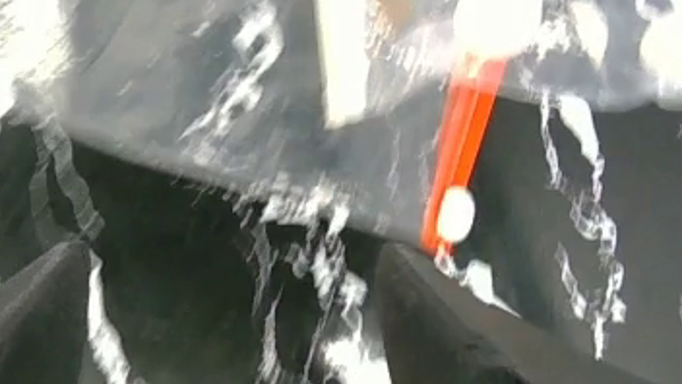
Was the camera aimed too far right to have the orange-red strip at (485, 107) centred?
no
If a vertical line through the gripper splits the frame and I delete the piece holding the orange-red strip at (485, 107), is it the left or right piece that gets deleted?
right
